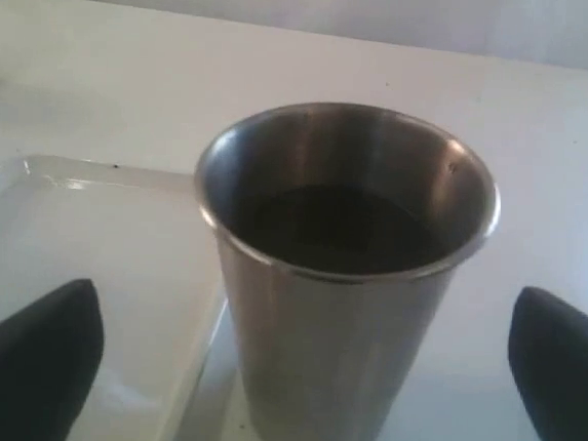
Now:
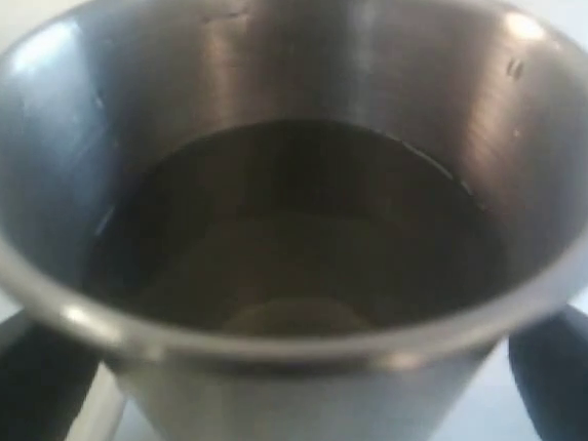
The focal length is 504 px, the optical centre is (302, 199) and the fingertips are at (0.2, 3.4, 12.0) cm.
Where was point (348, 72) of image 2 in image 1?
[367, 161]
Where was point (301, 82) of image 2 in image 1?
[343, 166]
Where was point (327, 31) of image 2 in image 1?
[358, 139]
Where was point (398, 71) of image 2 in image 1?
[394, 163]
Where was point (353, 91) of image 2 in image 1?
[368, 172]
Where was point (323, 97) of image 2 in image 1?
[355, 176]
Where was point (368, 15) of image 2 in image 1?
[380, 133]
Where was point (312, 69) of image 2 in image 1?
[350, 160]
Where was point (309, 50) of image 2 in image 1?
[349, 149]
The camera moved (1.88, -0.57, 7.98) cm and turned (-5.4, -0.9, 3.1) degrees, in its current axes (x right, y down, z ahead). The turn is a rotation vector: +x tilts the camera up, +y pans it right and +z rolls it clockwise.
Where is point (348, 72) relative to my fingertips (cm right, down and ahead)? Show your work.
In image 1: (367, 161)
Lens distortion: small
Without the rotation = (367, 161) rotated by (5.4, 0.9, -3.1) degrees = (372, 109)
Parallax in y = 109 - 72 = 37 px
Pixels from centre = 109 - 199 = -90 px
Depth = (focal length · move down - pixels from centre · move ahead) / parallax = (504 · (-0.57) - (-90) · 7.98) / 37 = (-287.28 - (-718.2)) / 37 = 430.92 / 37 = 11.6 cm
Right of the camera = (x - centre x) · depth / focal length = (348 - 302) · 11.6 / 504 = 1.1 cm
Down from the camera = (y - centre y) · depth / focal length = (72 - 199) · 11.6 / 504 = -2.9 cm
From the fingertips = (right, down, depth) - fingertips = (1.1, -2.9, 11.6) - (0.2, 3.4, 12.0) = (0.9, -6.3, -0.4) cm
Between the fingers? no
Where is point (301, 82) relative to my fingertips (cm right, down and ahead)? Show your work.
In image 1: (343, 166)
Lens distortion: small
Without the rotation = (343, 166) rotated by (5.4, 0.9, -3.1) degrees = (348, 115)
Parallax in x = 348 - 301 = 47 px
Pixels from centre = 348 - 302 = 46 px
Depth = (focal length · move right - pixels from centre · move ahead) / parallax = (504 · 1.88 - 46 · 7.98) / 47 = (947.52 - 367.08) / 47 = 580.44 / 47 = 12.3 cm
Right of the camera = (x - centre x) · depth / focal length = (301 - 302) · 12.3 / 504 = 0.0 cm
Down from the camera = (y - centre y) · depth / focal length = (82 - 199) · 12.3 / 504 = -2.9 cm
From the fingertips = (right, down, depth) - fingertips = (0.0, -2.9, 12.3) - (0.2, 3.4, 12.0) = (-0.2, -6.3, 0.3) cm
Between the fingers? no
